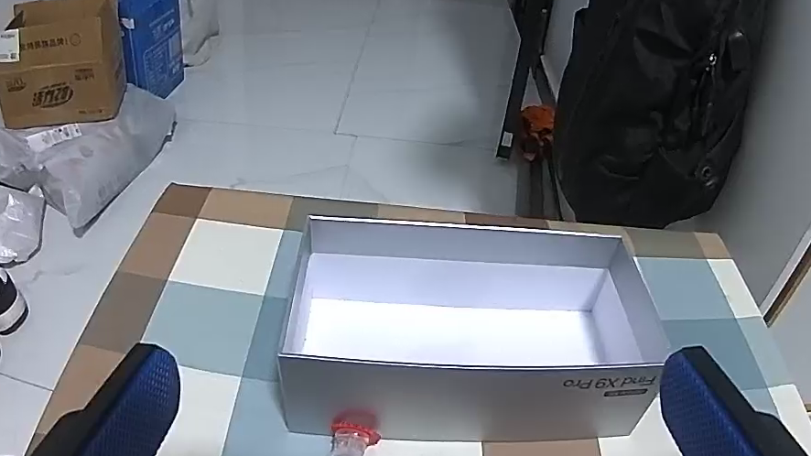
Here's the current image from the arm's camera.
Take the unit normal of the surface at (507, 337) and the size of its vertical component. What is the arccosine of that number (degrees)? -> 1
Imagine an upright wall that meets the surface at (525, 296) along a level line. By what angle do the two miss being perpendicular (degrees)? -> 80
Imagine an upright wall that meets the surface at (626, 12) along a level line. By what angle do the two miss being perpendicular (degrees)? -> 81
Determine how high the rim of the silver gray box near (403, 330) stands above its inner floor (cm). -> 5.9
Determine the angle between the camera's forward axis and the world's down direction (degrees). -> 50
